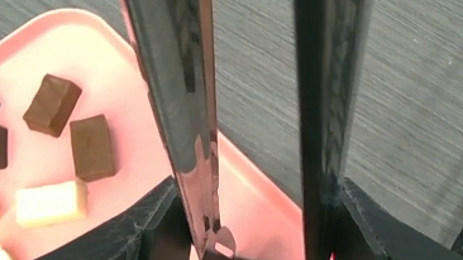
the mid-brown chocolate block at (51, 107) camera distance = 295 millimetres
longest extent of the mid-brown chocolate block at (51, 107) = 35 millimetres
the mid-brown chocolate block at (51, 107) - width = 22 millimetres
